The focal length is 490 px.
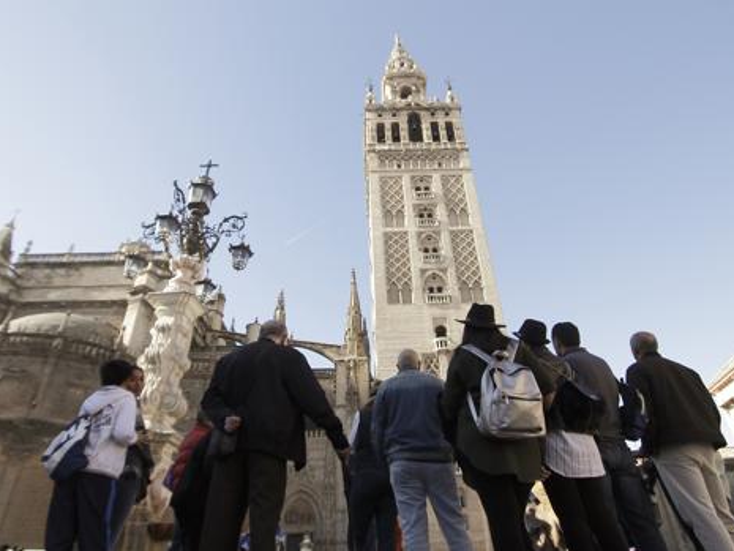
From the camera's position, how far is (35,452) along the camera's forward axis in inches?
661

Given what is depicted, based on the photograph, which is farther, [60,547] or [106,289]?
[106,289]

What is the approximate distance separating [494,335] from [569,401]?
0.66 metres

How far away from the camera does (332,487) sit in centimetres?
2070

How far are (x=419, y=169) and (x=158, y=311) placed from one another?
1092 inches

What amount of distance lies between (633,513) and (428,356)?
72.4 feet

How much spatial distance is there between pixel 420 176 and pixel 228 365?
31533 mm

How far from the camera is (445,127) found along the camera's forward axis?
122 ft

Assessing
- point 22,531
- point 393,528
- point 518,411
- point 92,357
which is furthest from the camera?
point 92,357

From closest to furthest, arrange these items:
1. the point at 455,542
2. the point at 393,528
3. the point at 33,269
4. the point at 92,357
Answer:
the point at 455,542 < the point at 393,528 < the point at 92,357 < the point at 33,269

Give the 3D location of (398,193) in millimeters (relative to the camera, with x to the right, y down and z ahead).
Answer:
(2159, -5504, 32940)

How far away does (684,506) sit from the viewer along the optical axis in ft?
11.5

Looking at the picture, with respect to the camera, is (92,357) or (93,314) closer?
(92,357)

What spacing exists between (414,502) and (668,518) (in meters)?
3.23

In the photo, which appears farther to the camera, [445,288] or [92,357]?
[445,288]

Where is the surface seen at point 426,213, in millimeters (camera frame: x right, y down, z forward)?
(3956, -4025, 32027)

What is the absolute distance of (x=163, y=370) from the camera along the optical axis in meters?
7.92

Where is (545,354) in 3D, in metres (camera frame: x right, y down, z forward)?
(1.34, 0.59, 3.63)

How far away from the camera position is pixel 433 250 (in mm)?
30410

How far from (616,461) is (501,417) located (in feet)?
5.85

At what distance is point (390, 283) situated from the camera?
2878cm

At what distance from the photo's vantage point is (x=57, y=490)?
3519 millimetres

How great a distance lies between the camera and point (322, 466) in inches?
839
